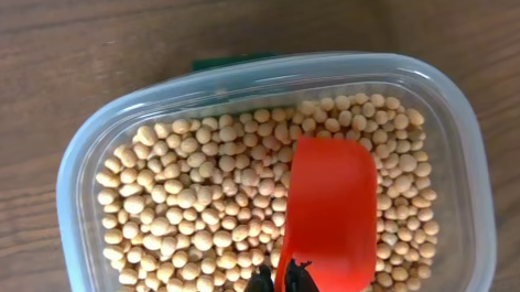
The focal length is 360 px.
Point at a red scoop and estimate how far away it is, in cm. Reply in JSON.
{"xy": [331, 214], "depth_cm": 12.7}
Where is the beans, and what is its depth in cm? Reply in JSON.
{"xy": [197, 211], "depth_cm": 14.8}
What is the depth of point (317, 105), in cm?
15.7
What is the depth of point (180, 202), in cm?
14.5
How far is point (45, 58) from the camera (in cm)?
19.5
